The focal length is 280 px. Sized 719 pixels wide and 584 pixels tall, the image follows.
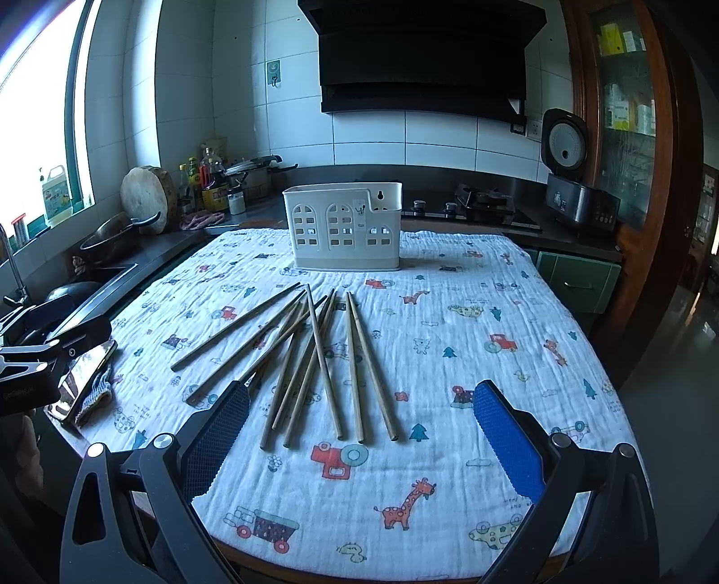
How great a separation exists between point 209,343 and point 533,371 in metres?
0.393

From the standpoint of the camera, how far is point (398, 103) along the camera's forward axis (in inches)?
36.47

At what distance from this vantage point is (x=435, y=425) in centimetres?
22.1

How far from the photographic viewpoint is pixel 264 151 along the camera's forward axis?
117.1 cm

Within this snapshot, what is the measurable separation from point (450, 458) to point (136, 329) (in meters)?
0.471

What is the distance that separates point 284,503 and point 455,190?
4.184 feet

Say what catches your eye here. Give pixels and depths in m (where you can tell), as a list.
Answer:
- white plastic utensil holder [344, 226]: 0.432 m
- stove [485, 201]: 0.887 m
- rice cooker [574, 197]: 0.704 m
- pan [113, 234]
- phone [86, 375]

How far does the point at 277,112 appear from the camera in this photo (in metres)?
1.051

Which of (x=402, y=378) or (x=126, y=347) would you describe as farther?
(x=126, y=347)

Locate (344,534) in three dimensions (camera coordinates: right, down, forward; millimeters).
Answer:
(-10, 161, 145)

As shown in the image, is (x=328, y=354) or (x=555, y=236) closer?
(x=328, y=354)

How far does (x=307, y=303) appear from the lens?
0.387 meters

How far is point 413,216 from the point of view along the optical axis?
80.4 centimetres

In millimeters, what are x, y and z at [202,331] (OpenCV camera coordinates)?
(-218, 36, 343)

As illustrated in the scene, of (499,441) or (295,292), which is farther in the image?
(295,292)

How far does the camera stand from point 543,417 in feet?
0.686

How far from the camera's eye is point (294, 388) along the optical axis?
0.260 metres

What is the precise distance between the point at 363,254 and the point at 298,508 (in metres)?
0.381
